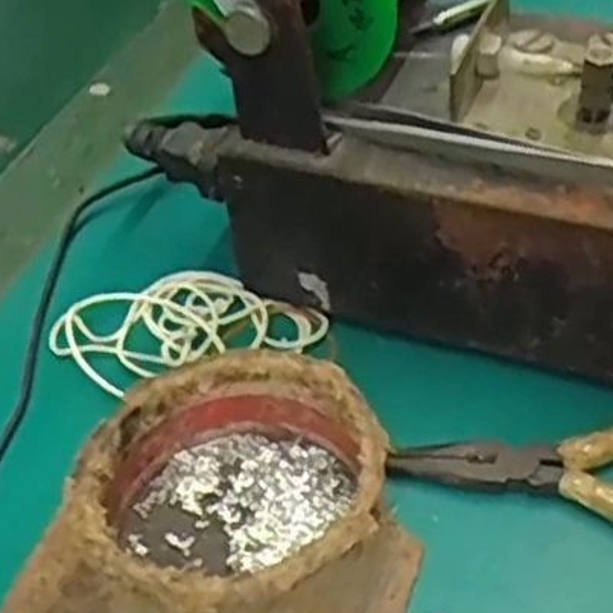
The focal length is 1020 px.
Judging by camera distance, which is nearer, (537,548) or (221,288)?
(537,548)

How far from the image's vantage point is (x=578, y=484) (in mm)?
298

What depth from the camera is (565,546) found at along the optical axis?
0.29 meters

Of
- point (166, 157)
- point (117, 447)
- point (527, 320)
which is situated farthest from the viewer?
point (166, 157)

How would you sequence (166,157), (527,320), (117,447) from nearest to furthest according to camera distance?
1. (117,447)
2. (527,320)
3. (166,157)

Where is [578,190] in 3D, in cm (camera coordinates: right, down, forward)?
(7.9, -3.4, 29.5)

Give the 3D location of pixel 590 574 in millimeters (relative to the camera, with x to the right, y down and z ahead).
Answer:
(81, 76, 288)

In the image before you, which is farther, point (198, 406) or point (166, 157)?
point (166, 157)

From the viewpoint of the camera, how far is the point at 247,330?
1.196 ft

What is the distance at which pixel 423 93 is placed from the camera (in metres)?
0.35

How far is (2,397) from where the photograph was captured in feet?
1.16

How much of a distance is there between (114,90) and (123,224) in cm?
9.1

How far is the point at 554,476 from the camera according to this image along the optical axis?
302 mm

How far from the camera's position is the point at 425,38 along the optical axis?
363 millimetres

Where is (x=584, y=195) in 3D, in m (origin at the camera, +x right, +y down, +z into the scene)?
(0.081, -0.032, 0.294)

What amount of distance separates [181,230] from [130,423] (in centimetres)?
13.6

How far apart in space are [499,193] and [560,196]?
0.058 feet

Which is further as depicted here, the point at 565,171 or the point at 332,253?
the point at 332,253

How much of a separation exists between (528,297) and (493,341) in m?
0.03

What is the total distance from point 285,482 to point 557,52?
0.549 ft

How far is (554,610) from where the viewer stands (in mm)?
281

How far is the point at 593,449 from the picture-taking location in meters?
0.31

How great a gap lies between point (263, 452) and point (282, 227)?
0.246ft
